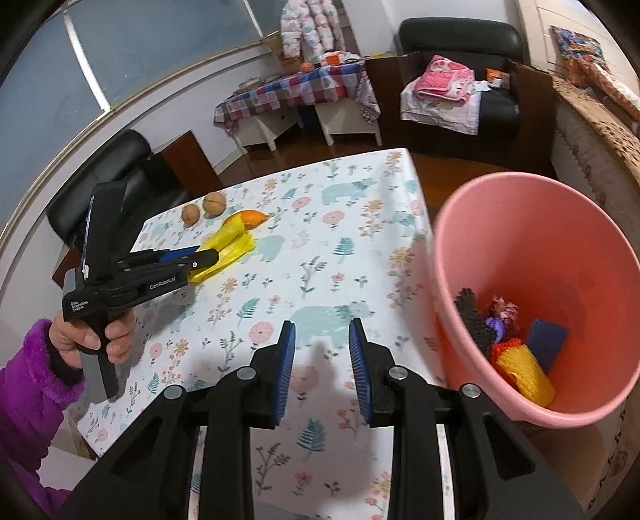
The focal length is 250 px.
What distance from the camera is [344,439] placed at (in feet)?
0.414

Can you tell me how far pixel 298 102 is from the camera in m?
1.266

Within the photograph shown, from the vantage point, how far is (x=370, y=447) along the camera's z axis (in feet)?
0.385

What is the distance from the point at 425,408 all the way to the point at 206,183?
3.970 feet

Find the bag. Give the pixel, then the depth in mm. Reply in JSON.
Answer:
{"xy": [230, 240], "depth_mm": 266}

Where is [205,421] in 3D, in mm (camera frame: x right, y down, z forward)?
(-39, 53, 64)

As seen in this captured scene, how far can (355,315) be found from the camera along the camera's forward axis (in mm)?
183

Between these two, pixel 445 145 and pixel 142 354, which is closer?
pixel 142 354

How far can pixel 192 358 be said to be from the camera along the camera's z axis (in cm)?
20.1

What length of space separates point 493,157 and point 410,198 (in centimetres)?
107.2

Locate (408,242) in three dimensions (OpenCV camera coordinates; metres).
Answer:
(0.074, -0.018, 0.201)

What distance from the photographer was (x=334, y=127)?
138.4cm

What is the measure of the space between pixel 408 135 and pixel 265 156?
111.5 cm

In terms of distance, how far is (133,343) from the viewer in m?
0.236

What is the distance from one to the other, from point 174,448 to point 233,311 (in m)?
0.186

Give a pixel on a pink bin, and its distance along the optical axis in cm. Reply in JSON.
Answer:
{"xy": [520, 224], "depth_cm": 19.9}

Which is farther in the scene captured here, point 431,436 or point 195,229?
point 195,229

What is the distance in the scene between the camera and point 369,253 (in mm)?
218

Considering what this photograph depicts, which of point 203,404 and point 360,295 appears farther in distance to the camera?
point 360,295
